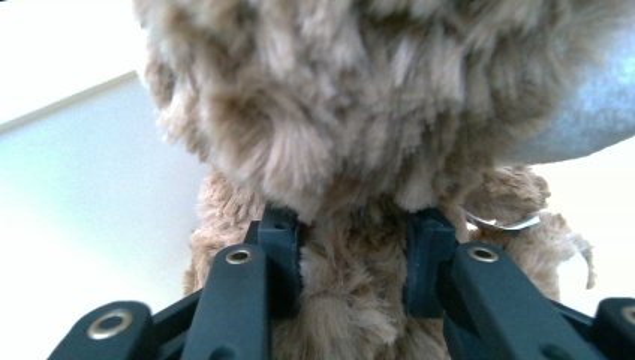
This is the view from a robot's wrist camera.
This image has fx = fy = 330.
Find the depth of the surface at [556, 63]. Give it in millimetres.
58 mm
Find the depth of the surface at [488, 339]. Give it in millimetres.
51 mm
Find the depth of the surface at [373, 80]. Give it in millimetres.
59 mm
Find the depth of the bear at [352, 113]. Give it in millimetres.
62 mm
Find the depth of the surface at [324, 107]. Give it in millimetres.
61 mm
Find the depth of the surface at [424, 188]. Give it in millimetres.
72 mm
